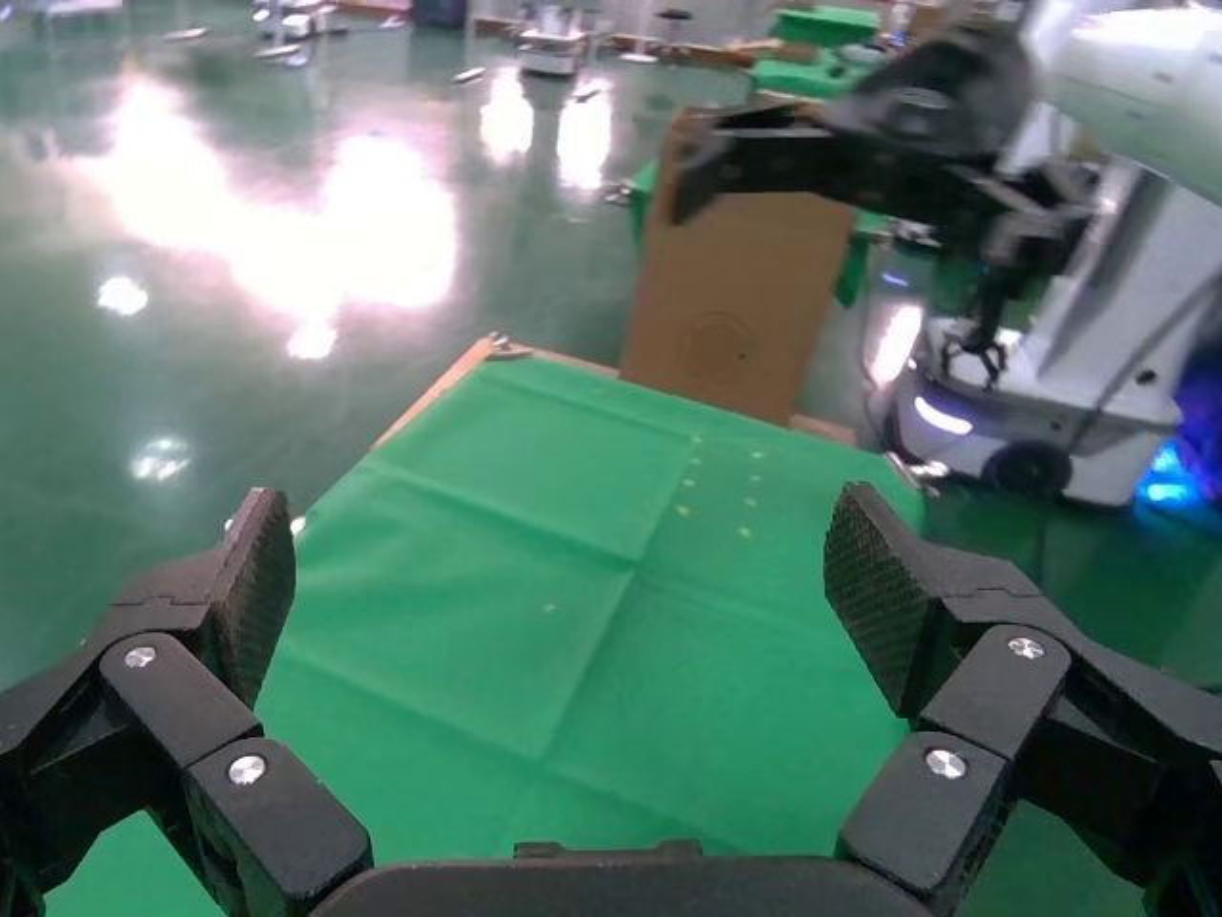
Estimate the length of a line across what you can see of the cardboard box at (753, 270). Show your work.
Actual span: about 39.2 cm
Opposite edges: (644, 241), (832, 292)
Span in the image = sqrt((832 - 644)^2 + (292 - 241)^2) = 195 px
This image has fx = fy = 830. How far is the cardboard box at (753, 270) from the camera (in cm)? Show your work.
Depth = focal length * actual span / span in the image = 830 * 39.2 / 195 = 166.9 cm
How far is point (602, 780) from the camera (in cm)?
63.9
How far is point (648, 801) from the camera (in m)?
0.630
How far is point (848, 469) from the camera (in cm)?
106.2
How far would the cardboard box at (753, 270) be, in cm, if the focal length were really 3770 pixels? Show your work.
Depth = focal length * actual span / span in the image = 3770 * 39.2 / 195 = 757.9 cm
